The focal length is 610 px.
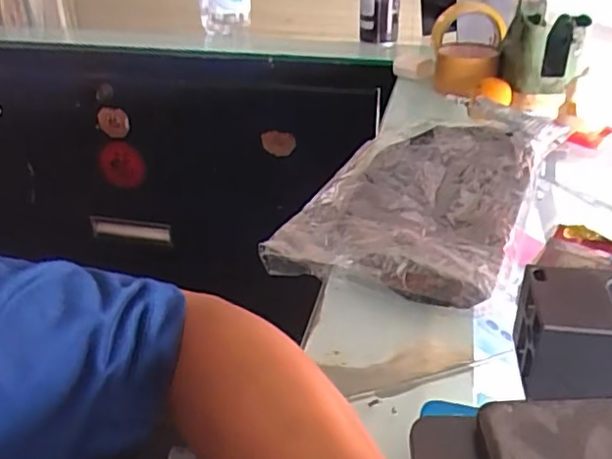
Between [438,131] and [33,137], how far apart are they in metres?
0.80

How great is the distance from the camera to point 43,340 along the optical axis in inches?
11.04

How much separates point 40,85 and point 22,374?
0.95 metres

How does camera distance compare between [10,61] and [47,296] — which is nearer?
[47,296]

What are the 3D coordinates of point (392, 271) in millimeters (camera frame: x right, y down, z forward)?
(57, 27, 398)

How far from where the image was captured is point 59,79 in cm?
109.7

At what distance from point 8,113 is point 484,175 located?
90.3 cm

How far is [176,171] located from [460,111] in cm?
56.6

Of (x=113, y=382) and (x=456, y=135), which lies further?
(x=456, y=135)

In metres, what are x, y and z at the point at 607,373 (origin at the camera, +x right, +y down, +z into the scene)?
(0.156, 0.074, 0.313)

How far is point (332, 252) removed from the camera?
422 mm

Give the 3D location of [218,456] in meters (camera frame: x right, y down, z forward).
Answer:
(-0.038, 0.099, 0.269)

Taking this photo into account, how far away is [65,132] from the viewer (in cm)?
110.2

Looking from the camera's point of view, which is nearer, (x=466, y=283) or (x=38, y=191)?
(x=466, y=283)

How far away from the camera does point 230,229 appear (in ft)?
3.65

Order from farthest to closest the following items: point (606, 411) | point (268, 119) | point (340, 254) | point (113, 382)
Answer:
point (268, 119) > point (340, 254) > point (113, 382) > point (606, 411)

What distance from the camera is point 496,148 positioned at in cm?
56.1

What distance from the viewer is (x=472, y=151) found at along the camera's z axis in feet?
1.84

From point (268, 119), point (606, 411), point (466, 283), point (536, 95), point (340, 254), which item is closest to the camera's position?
point (606, 411)

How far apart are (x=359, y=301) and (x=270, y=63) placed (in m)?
0.59

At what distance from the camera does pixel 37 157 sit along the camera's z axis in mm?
1115

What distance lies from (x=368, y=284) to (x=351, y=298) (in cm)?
1.6

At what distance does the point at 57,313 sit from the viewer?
291mm
